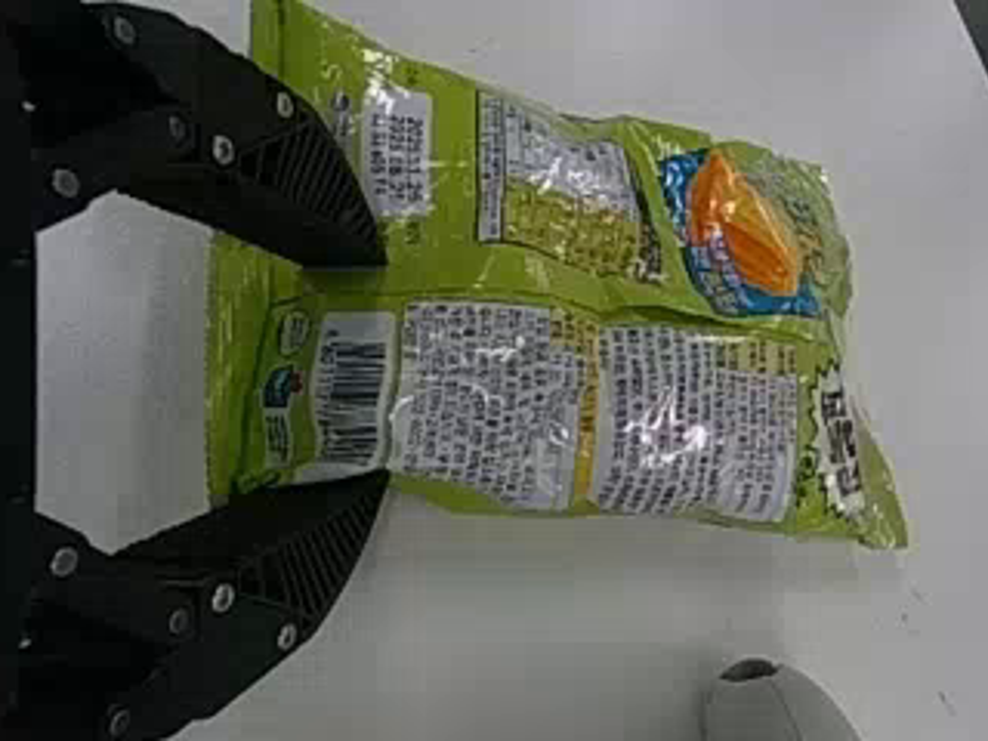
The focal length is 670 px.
- I'm curious how wide the barcode seen at (353, 368) is.
Options: 15 millimeters | 110 millimeters | 29 millimeters | 57 millimeters
- 15 millimeters
- What is the true 3D distance from the barcode seen at (353, 368) to the snack bag seen at (578, 362)?
Options: 60 millimeters | 17 millimeters | 25 millimeters | 39 millimeters
- 60 millimeters
- Report the longest visible dimension of the barcode seen at (353, 368).
Options: 30 millimeters | 8 millimeters | 16 millimeters | 4 millimeters
- 30 millimeters
